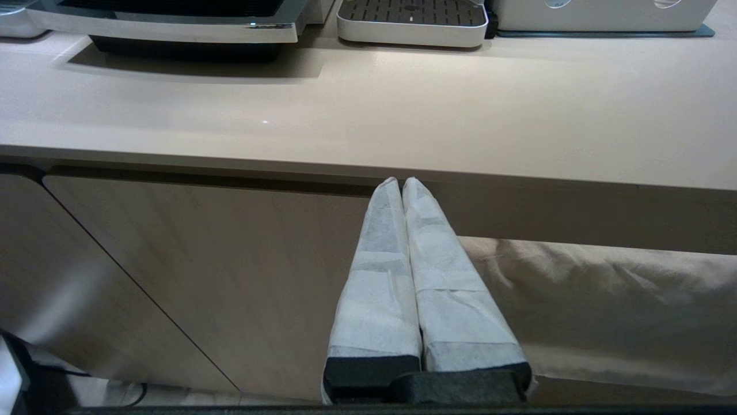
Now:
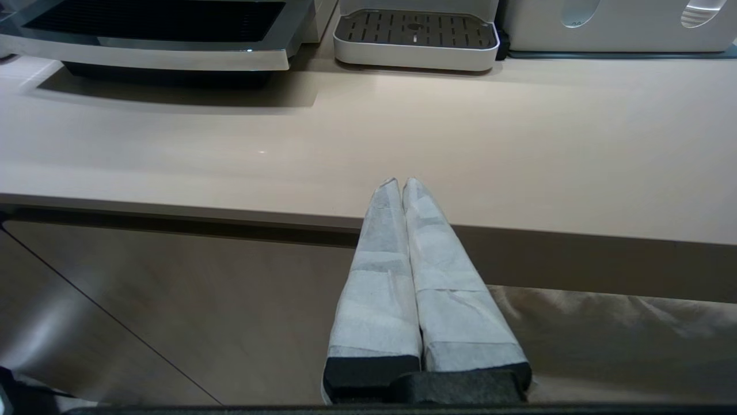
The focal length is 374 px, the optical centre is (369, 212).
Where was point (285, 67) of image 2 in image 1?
[295, 39]
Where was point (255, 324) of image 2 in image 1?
[264, 283]
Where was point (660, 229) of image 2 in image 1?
[625, 175]
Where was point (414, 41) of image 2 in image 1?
[411, 20]
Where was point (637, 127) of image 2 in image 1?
[612, 94]
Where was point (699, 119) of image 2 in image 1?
[668, 88]
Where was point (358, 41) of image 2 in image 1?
[359, 20]
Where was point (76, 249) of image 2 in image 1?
[105, 205]
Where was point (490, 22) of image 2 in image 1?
[480, 3]
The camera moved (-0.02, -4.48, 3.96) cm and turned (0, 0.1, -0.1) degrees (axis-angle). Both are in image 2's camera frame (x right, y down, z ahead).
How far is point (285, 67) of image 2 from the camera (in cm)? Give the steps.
Match in image 1: (295, 39)
Lens distortion: small
With the camera's turn undone = (295, 39) rotated by (0, -0.1, 0.1) degrees = (295, 39)
Shift in y = 39 − 67 = -28 px
Pixels from centre = 39 − 212 = -173 px
Depth = (focal length × move down − pixels from centre × move ahead) ÷ shift = (374 × (-4.48) − (-173) × 3.96) ÷ (-28) = (-1675.52 − (-685.08)) ÷ (-28) = -990.44 ÷ (-28) = 35.4 cm
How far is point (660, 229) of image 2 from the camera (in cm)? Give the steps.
Match in image 1: (625, 175)
Lens distortion: small
With the camera's turn undone = (625, 175) rotated by (0, -0.1, 0.1) degrees = (624, 175)
Shift in y = 175 − 229 = -54 px
Pixels from centre = 175 − 212 = -37 px
Depth = (focal length × move down − pixels from centre × move ahead) ÷ shift = (374 × (-4.48) − (-37) × 3.96) ÷ (-54) = (-1675.52 − (-146.52)) ÷ (-54) = -1529 ÷ (-54) = 28.3 cm
